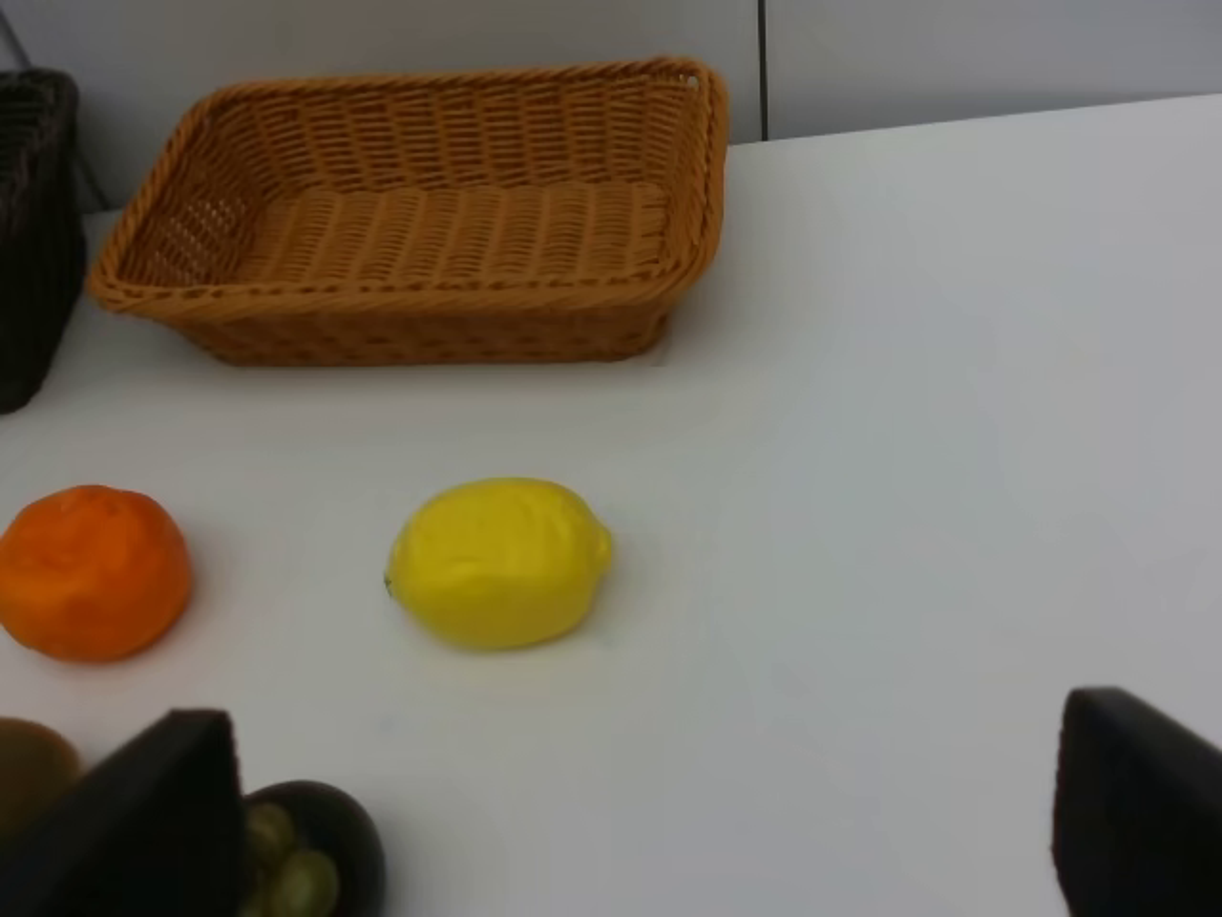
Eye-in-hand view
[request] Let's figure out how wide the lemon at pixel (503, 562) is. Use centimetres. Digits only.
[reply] 8.5
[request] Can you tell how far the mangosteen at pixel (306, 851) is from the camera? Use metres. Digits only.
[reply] 0.352
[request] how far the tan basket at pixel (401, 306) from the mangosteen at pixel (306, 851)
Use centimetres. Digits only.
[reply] 23.7
